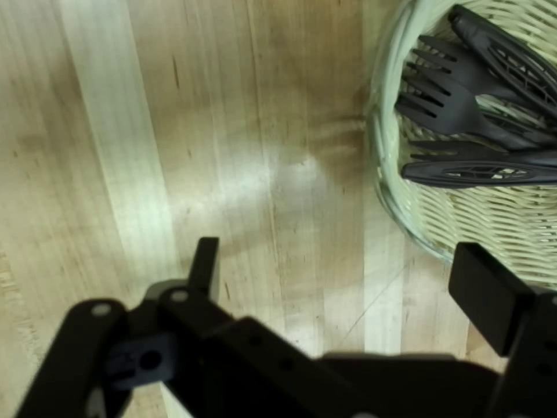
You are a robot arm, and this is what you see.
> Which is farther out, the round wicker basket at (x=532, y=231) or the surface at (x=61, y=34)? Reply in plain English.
In this photo, of the round wicker basket at (x=532, y=231) and the surface at (x=61, y=34), the more distant one is the round wicker basket at (x=532, y=231).
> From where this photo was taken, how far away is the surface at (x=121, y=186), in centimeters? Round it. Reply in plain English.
The z-distance from the camera to the surface at (x=121, y=186) is 20 centimeters.
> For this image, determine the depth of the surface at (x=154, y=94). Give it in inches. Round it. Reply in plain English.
The camera is separated from the surface at (x=154, y=94) by 7 inches.
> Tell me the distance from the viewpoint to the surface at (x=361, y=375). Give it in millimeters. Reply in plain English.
From where the picture was taken, the surface at (x=361, y=375) is about 89 millimeters away.
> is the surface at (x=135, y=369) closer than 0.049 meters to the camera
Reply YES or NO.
NO.
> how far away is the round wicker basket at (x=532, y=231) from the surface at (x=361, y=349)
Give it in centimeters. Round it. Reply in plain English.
Between the surface at (x=361, y=349) and the round wicker basket at (x=532, y=231), the distance is 13 centimeters.
